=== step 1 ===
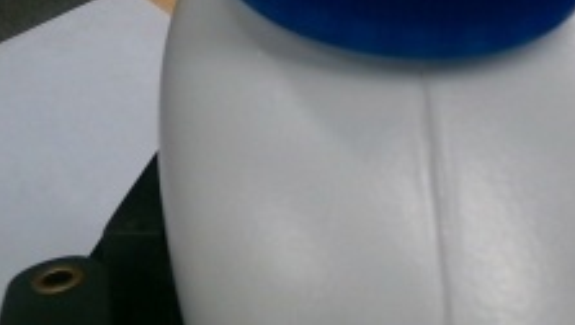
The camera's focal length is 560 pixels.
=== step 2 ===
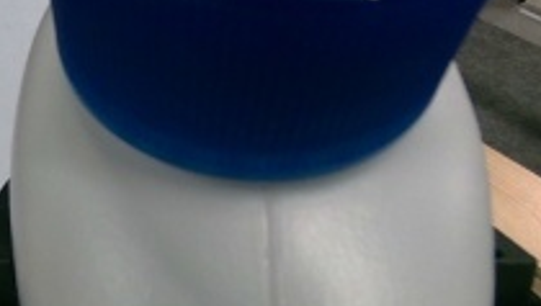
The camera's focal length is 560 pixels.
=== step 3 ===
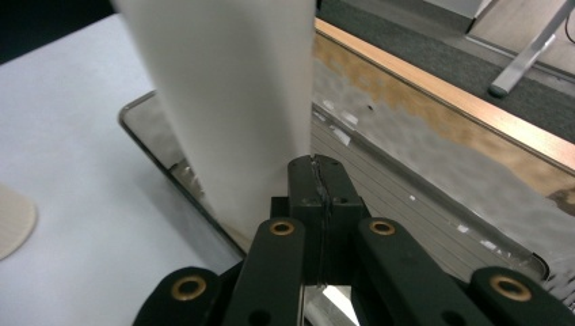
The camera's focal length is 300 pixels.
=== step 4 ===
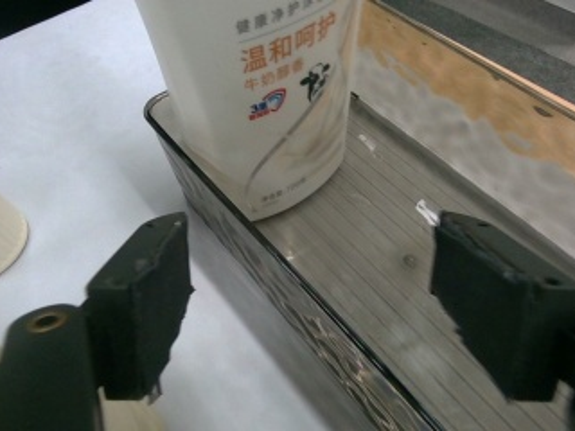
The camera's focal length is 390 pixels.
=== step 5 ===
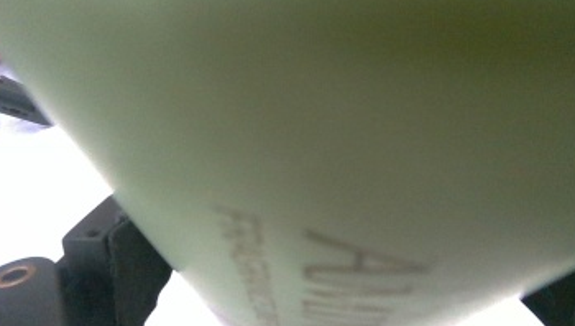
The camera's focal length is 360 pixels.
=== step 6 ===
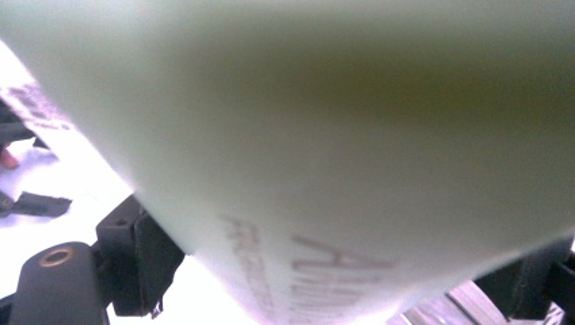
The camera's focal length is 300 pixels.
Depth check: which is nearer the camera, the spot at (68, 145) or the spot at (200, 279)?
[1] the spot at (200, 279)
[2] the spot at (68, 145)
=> [1] the spot at (200, 279)
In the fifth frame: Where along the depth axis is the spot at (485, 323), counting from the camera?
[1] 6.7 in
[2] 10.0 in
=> [1] 6.7 in
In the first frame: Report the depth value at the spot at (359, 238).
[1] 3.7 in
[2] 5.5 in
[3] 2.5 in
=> [3] 2.5 in
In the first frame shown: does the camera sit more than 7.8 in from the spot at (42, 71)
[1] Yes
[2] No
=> [1] Yes
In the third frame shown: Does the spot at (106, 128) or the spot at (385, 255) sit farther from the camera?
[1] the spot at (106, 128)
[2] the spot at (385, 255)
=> [1] the spot at (106, 128)
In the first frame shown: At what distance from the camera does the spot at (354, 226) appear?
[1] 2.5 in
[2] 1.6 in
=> [1] 2.5 in
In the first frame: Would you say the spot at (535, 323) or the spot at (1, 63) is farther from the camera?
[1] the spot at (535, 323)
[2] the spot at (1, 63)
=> [2] the spot at (1, 63)
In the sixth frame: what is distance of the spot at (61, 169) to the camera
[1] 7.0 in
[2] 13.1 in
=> [2] 13.1 in
